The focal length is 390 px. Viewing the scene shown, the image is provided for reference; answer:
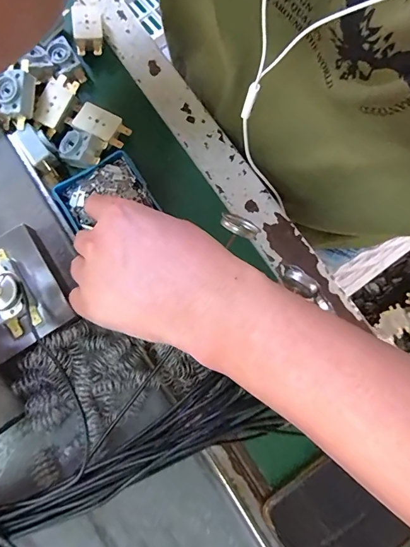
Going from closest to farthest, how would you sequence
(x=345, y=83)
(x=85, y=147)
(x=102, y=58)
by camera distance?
(x=345, y=83) → (x=85, y=147) → (x=102, y=58)

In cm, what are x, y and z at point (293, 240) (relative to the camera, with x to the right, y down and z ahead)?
(7.6, -3.1, 34.7)

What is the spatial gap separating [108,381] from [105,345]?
2.5 centimetres

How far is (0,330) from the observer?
10.52 inches

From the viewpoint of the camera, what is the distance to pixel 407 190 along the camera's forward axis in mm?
266

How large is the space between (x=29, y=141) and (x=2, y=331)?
15.8 centimetres

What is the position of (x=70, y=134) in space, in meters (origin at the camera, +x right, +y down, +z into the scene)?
(-0.119, -0.123, 0.321)

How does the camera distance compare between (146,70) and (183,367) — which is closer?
(183,367)

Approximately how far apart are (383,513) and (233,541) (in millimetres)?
278

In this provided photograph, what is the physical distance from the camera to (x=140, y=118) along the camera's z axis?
358 millimetres

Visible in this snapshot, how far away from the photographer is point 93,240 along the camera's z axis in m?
0.23

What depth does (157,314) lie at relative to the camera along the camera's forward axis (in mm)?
208

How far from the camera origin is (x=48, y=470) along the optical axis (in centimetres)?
28.3

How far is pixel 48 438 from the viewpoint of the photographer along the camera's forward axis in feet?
0.94

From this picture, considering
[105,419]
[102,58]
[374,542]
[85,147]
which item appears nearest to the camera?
[105,419]

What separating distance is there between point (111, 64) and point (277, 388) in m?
0.32

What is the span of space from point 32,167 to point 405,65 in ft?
0.90

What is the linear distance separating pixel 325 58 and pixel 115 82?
0.662 ft

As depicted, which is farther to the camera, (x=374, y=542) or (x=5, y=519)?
(x=374, y=542)

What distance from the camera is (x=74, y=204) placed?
313mm

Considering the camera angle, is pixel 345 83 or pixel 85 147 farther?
pixel 85 147

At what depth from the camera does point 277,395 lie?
0.19m

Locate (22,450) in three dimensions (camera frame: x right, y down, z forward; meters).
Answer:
(-0.131, 0.124, 0.286)
